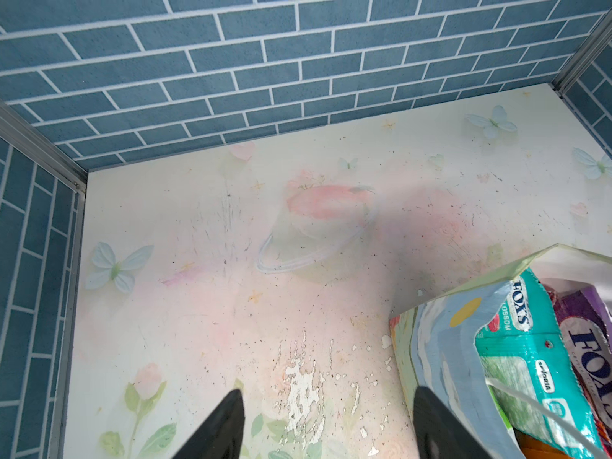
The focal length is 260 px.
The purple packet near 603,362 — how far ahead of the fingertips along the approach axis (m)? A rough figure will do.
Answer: 0.09
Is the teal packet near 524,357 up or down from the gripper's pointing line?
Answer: down
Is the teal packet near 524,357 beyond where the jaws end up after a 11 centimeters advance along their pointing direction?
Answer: No
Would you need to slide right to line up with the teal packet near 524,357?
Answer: Yes
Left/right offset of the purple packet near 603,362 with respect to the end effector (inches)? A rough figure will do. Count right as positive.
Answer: 9
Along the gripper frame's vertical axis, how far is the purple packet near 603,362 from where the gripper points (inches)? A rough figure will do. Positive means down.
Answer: 4
